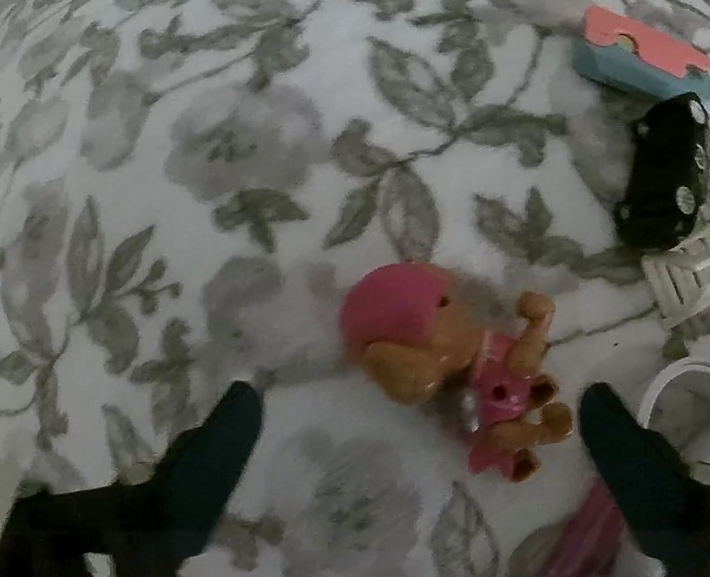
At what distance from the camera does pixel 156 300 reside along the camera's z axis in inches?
6.23

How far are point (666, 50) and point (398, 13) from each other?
0.13m

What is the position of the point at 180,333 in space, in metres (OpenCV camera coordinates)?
(-0.068, 0.017, 0.155)

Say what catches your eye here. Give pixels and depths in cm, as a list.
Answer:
- dog toy [461,356]: 11.6 cm
- black car [668,170]: 11.8 cm

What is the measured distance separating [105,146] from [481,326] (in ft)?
0.62

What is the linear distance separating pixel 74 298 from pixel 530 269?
0.19 m

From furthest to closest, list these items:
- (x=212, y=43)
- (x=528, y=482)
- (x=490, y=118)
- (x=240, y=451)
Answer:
(x=212, y=43), (x=490, y=118), (x=528, y=482), (x=240, y=451)

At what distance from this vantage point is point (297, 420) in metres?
0.14

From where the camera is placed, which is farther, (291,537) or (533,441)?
(291,537)

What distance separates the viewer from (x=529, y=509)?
128 mm

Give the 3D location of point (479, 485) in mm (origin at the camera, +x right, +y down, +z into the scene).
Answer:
(41, 70, 132)

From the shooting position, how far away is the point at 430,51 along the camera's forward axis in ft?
0.53

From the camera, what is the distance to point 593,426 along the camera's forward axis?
91 mm

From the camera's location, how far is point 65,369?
0.525 feet

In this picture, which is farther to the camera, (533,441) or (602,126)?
(602,126)

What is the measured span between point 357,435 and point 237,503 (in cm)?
5.5

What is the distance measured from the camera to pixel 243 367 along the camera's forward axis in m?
0.15

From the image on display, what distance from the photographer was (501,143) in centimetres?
15.1
